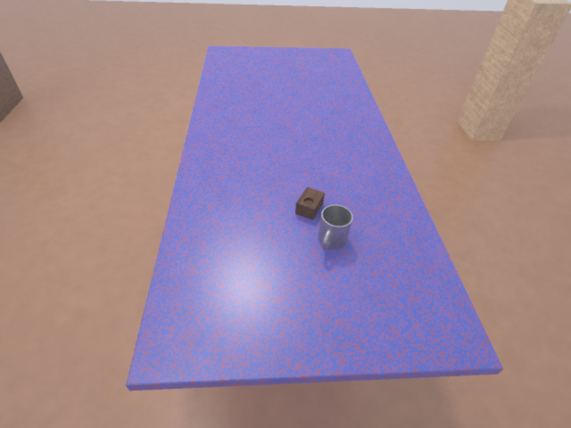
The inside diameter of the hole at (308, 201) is 2.6 cm.
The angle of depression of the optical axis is 45°.
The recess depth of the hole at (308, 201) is 0.8 cm.
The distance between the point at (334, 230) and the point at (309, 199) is 15.4 cm.
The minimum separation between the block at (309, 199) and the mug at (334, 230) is 4.0 cm.
